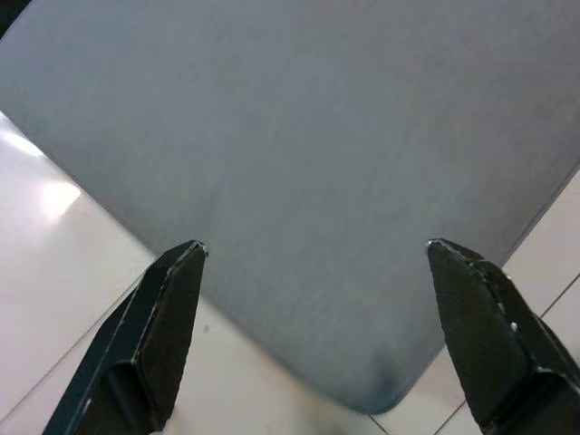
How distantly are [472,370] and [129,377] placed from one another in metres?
0.074

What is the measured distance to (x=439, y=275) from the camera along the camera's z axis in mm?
107

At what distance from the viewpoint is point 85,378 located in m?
0.065

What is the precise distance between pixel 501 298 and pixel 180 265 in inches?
2.87

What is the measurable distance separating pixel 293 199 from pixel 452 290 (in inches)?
7.09

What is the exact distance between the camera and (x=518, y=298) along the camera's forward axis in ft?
0.258

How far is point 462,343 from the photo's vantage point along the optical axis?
9.1 cm

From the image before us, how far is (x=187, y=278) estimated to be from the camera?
95mm

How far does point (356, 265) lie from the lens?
0.251m

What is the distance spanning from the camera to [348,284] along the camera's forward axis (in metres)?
0.249

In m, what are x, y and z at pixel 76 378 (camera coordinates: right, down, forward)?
(-0.039, 0.029, 0.066)

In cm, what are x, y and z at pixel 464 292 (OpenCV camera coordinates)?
(4.2, 1.8, 9.1)

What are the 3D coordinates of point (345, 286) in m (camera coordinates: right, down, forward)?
(0.035, 0.046, 0.249)

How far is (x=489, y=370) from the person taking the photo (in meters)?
0.079

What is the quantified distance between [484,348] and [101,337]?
3.17 inches

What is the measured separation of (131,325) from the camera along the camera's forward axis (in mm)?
73
